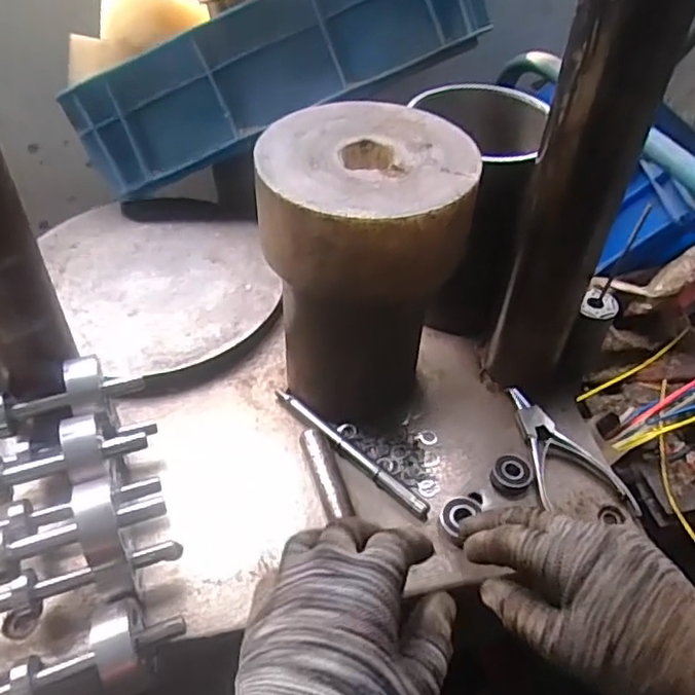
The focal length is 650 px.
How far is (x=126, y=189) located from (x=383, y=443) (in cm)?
39.2

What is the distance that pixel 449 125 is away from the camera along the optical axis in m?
0.460

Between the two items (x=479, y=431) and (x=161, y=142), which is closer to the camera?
(x=479, y=431)

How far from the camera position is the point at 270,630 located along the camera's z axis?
1.051 feet

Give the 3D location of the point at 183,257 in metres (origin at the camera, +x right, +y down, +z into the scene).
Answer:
(-0.166, -0.091, 0.660)

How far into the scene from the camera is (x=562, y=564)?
1.206 ft

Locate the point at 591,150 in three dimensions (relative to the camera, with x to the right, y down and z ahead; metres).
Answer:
(0.157, -0.126, 0.418)

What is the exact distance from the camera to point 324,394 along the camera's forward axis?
53.7cm

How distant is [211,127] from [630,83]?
418mm

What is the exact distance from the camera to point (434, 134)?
0.449 meters

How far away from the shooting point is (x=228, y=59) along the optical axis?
0.636 m

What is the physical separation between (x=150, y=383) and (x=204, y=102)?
294mm

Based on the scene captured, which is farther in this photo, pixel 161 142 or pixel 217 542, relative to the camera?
pixel 161 142

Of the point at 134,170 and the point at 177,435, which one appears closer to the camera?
the point at 177,435

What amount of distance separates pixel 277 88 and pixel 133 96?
0.470 ft

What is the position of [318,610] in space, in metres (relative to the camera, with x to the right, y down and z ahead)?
(-0.014, 0.125, 0.309)

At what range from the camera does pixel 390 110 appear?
0.470 meters

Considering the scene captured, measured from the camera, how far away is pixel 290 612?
317 mm

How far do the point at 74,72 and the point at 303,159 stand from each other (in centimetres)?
48.7

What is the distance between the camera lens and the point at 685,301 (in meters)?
0.705

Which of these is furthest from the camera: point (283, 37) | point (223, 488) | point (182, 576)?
point (283, 37)

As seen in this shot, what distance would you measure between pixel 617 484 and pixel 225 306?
0.370 metres

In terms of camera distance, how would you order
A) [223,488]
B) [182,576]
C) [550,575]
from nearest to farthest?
1. [550,575]
2. [182,576]
3. [223,488]
